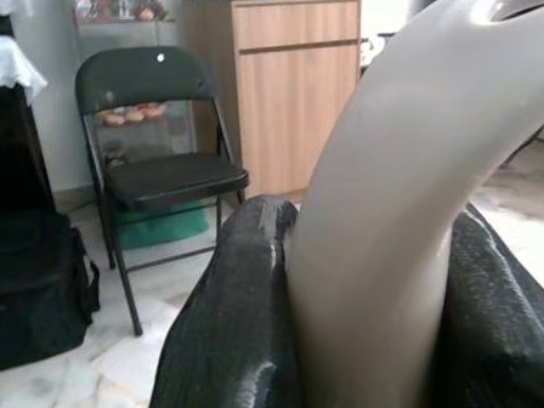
The z-distance from the camera to the surface at (315, 188) is 64 millimetres.
The distance between the lens and the surface at (409, 353) is 59 millimetres.
The surface at (366, 361) sits 60 millimetres from the camera.
